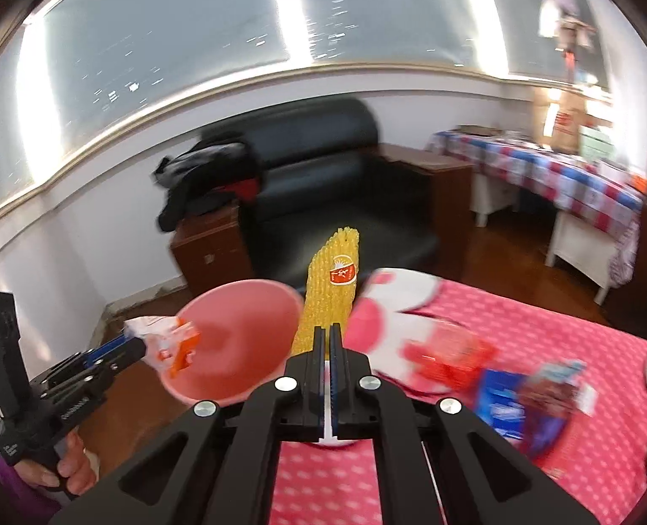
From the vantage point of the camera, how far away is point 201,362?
0.381 m

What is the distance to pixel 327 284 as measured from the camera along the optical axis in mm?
150

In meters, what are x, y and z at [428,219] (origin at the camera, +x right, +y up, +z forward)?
(0.322, 0.134, 0.748)

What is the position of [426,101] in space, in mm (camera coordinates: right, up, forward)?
(625, 983, 1273)

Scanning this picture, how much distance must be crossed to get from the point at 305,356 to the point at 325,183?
99.9 cm

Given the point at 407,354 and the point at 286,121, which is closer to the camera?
the point at 407,354

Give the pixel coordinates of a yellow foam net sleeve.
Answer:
(330, 294)

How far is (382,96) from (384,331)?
1.362 meters

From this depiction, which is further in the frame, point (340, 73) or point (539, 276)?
point (340, 73)

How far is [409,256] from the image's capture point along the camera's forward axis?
2.359ft

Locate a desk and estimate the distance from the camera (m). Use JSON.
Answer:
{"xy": [513, 324], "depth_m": 0.260}

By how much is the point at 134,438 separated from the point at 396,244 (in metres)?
1.166

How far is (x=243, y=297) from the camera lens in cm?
40.9

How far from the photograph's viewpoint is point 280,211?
3.365 ft

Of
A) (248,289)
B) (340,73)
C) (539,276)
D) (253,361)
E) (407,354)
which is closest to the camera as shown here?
(407,354)

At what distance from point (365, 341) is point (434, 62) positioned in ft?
5.489

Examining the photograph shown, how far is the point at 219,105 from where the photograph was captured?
96.0 centimetres

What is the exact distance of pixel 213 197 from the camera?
27.77 inches

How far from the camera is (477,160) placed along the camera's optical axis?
1.170m
